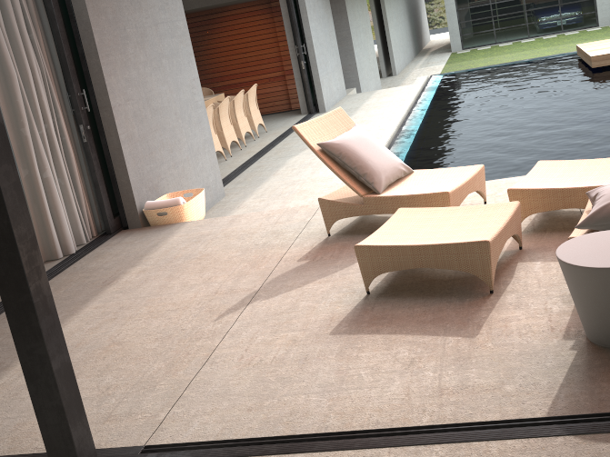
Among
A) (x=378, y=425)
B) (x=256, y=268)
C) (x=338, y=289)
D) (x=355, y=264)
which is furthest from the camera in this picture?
(x=256, y=268)

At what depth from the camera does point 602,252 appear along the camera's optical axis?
332 cm

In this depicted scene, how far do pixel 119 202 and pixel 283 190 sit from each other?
2306mm

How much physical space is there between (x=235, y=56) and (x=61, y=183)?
44.1ft

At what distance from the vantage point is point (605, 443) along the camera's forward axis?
268cm

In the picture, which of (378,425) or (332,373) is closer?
(378,425)

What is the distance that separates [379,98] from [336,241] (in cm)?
1022

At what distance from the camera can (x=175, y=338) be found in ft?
14.6

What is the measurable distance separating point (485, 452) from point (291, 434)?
0.80 m

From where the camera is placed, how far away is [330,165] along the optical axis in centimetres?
559

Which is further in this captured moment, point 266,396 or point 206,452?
point 266,396

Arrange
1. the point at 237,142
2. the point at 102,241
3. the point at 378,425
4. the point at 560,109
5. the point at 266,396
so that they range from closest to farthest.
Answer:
the point at 378,425 < the point at 266,396 < the point at 102,241 < the point at 560,109 < the point at 237,142

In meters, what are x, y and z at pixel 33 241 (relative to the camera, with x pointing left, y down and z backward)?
(0.98, 0.04, -2.94)

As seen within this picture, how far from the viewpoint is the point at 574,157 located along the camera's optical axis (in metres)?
7.91

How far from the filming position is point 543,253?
180 inches

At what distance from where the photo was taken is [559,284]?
13.4ft

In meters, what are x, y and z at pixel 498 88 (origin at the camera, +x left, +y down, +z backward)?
(-3.35, -2.42, -13.69)

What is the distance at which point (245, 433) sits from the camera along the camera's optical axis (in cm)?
329

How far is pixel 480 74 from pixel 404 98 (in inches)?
95.9

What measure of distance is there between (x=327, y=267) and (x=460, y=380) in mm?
1882

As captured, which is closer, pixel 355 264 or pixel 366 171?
pixel 355 264

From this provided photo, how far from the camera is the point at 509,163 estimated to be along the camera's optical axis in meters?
8.21

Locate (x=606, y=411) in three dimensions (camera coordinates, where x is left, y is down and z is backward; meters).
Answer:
(-1.09, 0.66, -2.90)
